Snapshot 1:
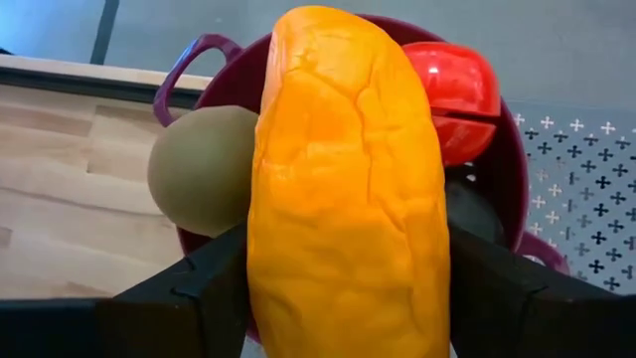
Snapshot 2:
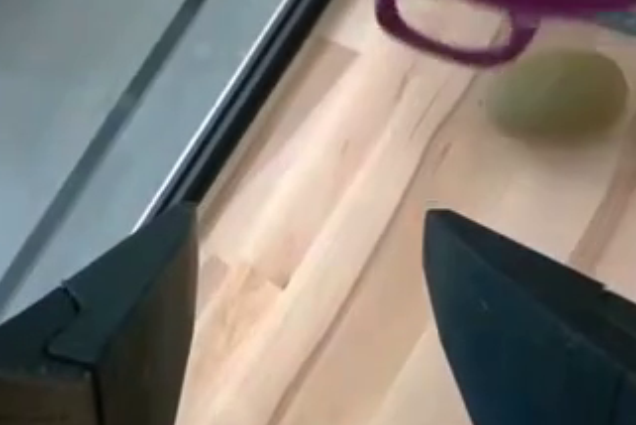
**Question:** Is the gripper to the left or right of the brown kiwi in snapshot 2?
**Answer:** left

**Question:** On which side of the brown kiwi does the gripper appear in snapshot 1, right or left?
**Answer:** right

